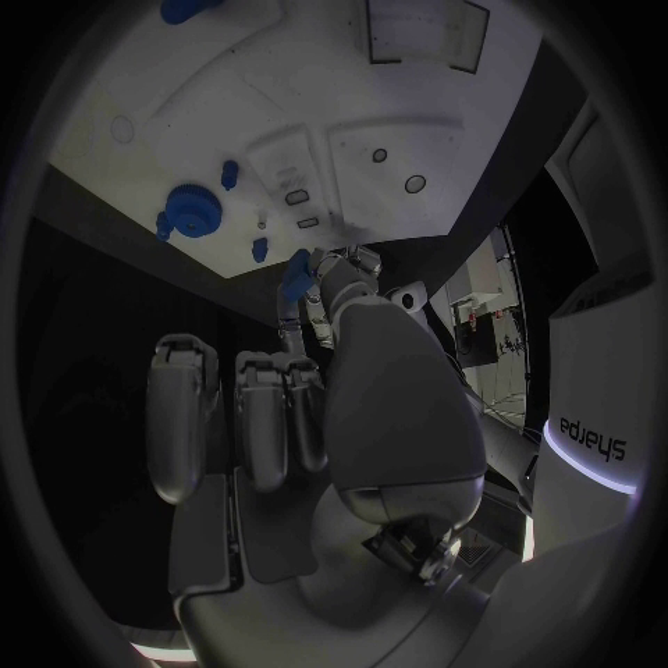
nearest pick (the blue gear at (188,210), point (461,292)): the blue gear at (188,210)
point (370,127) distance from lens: 0.11 meters
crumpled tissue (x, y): no crumpled tissue in this image
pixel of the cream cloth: not visible
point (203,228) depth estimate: 0.16 meters
